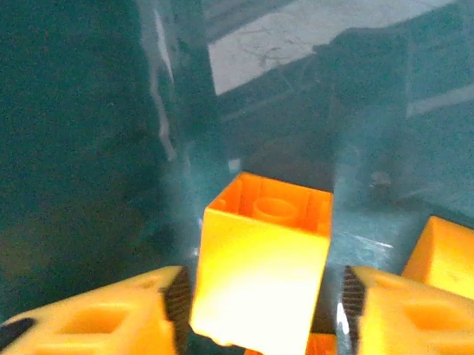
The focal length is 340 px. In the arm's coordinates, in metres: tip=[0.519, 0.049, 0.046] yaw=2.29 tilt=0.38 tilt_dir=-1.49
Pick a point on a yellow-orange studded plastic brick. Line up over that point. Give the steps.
Yellow-orange studded plastic brick: at (263, 259)
Going straight down, the gripper lands at: (267, 283)
Offset right in the image ≈ 0.000 m
Offset up in the image ≈ 0.009 m
Image right, in the arm's axes = (cos(yaw), sin(yaw)) = (cos(2.29), sin(2.29)) = (-0.659, 0.752)
Image up, in the arm's axes = (-sin(yaw), cos(yaw)) = (-0.752, -0.659)
Move = offset right * image right + offset up * image up = 0.000 * (-0.659, 0.752) + 0.009 * (-0.752, -0.659) = (-0.007, -0.006) m
Target = tip + move = (0.519, 0.049) + (-0.007, -0.006) = (0.512, 0.043) m
Distance to move = sqrt((-0.007)^2 + (-0.006)^2) = 0.009 m
Already lined up (within 0.02 m)? 0.009 < 0.02, so yes
